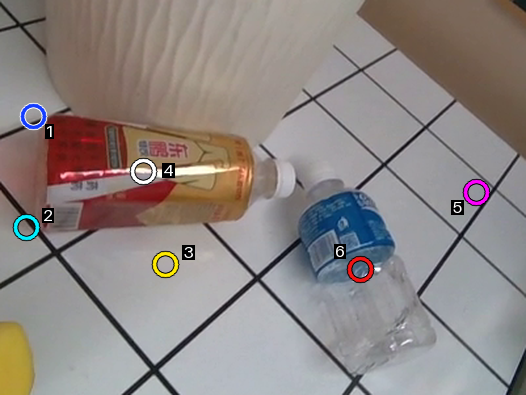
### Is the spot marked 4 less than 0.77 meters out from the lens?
yep

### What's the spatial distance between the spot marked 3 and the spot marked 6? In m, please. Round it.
0.14 meters

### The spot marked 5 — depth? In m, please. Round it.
0.55 meters

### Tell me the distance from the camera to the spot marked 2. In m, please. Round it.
0.35 meters

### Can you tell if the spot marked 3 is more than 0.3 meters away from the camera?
yep

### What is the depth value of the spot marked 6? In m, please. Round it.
0.38 meters

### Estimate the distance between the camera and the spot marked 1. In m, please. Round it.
0.40 meters

